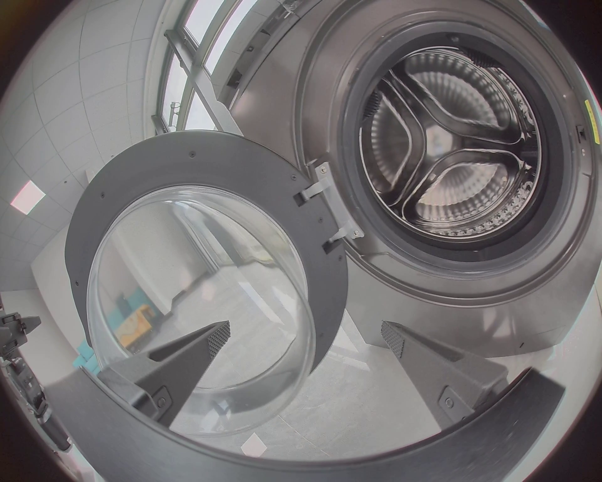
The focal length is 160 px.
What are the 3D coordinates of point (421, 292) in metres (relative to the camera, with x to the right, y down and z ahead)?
(0.207, 0.089, 0.235)

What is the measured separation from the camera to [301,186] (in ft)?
0.691

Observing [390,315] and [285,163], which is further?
[390,315]

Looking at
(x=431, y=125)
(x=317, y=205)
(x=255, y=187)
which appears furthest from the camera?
(x=431, y=125)

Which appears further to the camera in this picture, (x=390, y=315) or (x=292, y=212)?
(x=390, y=315)

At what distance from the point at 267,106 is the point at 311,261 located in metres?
0.248

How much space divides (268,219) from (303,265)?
0.078 m

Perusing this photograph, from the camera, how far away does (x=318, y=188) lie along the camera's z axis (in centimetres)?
22.6

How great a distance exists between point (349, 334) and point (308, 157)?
1.930 feet

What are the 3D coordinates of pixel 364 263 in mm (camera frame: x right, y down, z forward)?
(115, 40, 283)

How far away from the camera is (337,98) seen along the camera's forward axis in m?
0.159

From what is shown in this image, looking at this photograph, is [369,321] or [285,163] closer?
[285,163]

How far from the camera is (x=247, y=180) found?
185 mm

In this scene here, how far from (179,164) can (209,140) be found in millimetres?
46

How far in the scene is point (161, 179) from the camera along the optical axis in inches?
5.76

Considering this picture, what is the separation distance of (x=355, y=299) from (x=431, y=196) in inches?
14.05

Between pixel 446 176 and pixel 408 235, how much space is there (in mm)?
279

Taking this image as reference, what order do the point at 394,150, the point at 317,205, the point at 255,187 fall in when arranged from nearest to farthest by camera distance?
the point at 255,187 → the point at 317,205 → the point at 394,150

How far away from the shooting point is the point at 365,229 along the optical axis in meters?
0.246

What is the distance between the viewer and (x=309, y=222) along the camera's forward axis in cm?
21.8

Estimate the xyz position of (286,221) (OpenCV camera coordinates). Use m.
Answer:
(-0.018, -0.025, 0.207)

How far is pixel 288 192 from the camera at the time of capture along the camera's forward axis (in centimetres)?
20.5

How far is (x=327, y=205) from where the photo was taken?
236 millimetres
